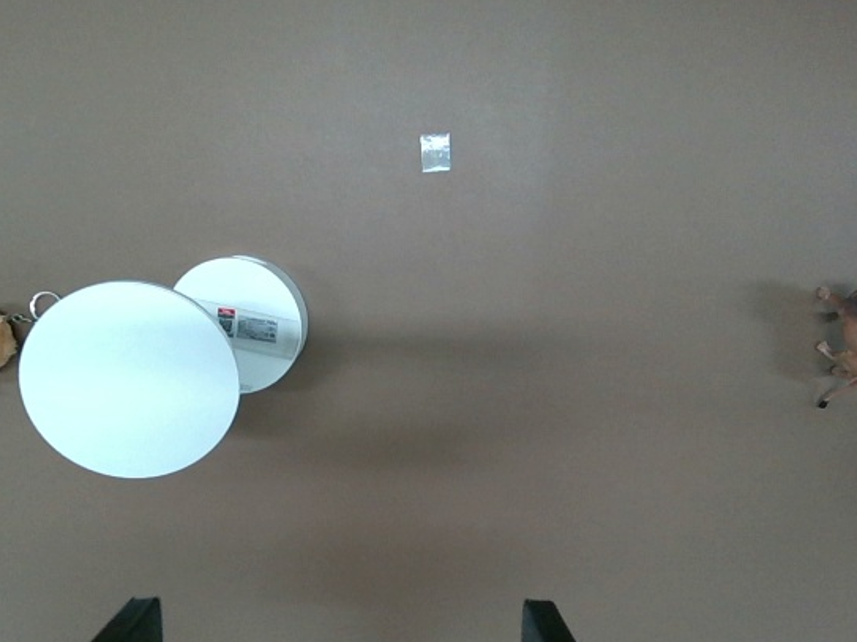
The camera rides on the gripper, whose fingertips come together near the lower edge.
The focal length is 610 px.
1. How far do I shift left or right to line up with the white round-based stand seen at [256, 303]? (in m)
0.096 m left
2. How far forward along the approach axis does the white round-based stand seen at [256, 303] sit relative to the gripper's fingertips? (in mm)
about 362 mm
